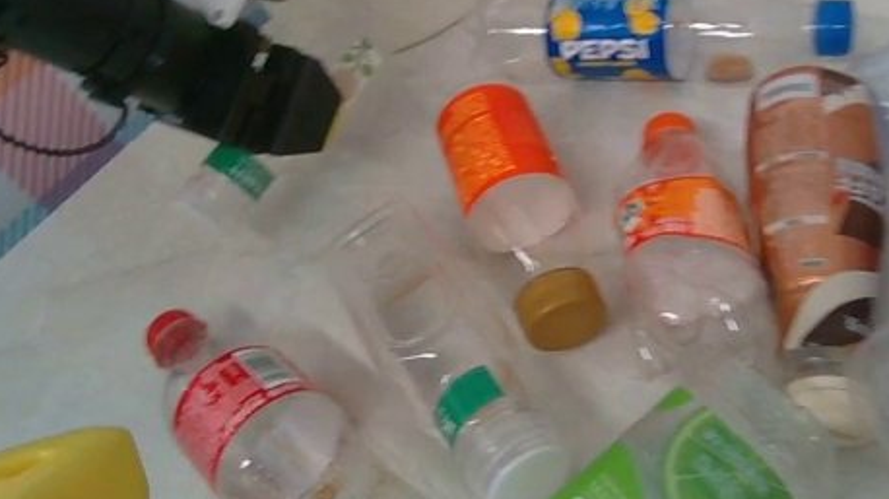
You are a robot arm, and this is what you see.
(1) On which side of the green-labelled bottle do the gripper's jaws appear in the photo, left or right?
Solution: Left.
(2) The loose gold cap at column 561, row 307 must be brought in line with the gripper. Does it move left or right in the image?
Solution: Left.
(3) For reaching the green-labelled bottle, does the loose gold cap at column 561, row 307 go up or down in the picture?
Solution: Down.
